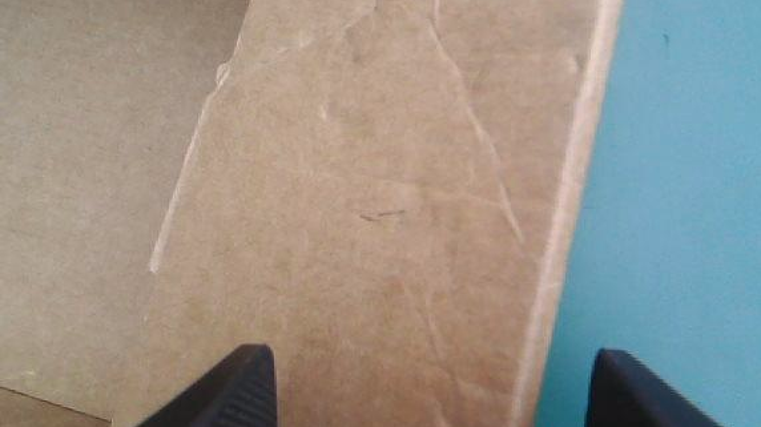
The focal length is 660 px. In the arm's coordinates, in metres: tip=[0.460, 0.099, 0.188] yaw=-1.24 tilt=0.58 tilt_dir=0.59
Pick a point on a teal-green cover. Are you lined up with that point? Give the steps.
Teal-green cover: at (719, 198)
Going straight down, the gripper lands at: (474, 375)
Error right in the picture ≈ 0.082 m
Error up in the picture ≈ 0.060 m
Picture right, in the arm's axes = (cos(yaw), sin(yaw)) = (cos(-1.24), sin(-1.24)) = (0.325, -0.946)
Picture up, in the arm's axes = (-sin(yaw), cos(yaw)) = (0.946, 0.325)
Move = error right × picture right + error up × picture up = 0.082 × (0.325, -0.946) + 0.060 × (0.946, 0.325) = (0.083, -0.058) m
New position = tip + move = (0.460, 0.099) + (0.083, -0.058) = (0.543, 0.041) m
Length of the move = √(0.083² + (-0.058)²) = 0.101 m
Lined up (within 0.02 m)? 0.101 ≥ 0.02, so no
